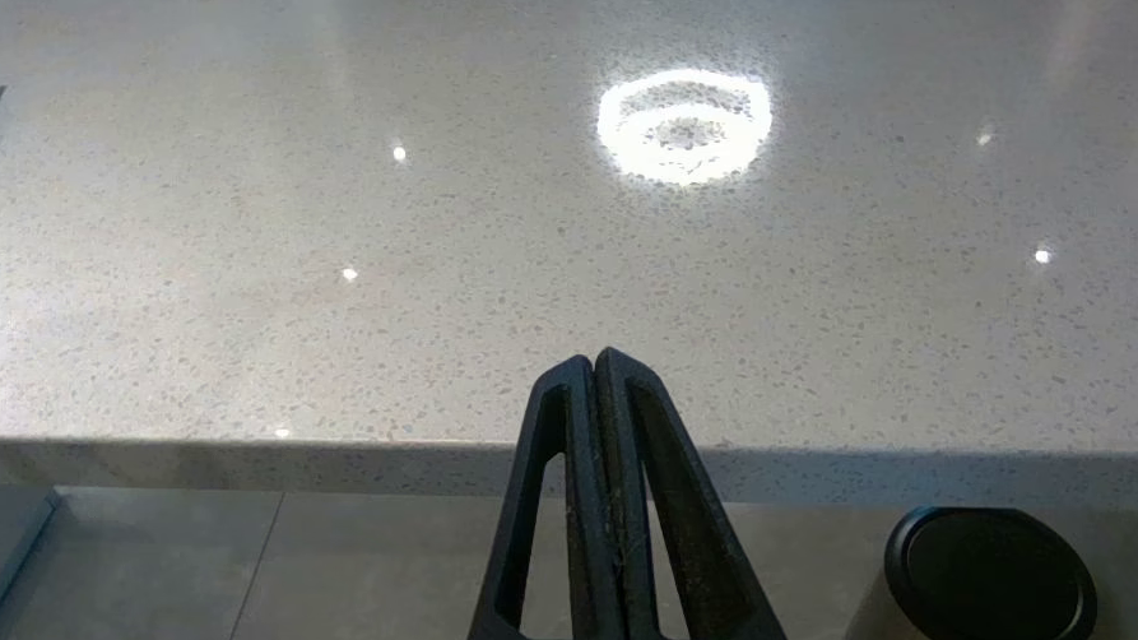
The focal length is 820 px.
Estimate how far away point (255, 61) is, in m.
0.618
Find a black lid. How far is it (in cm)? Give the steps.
Pixel: (988, 578)
Edges: (889, 585), (1095, 590)
Apparent size = sqrt((1095 - 889)^2 + (590 - 585)^2) = 206 px
Real size ≈ 20.1 cm
Distance from the camera = focal length * real size / apparent size = 820 * 20.1 / 206 = 80.0 cm
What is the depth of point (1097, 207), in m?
0.402
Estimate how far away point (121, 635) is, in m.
1.216
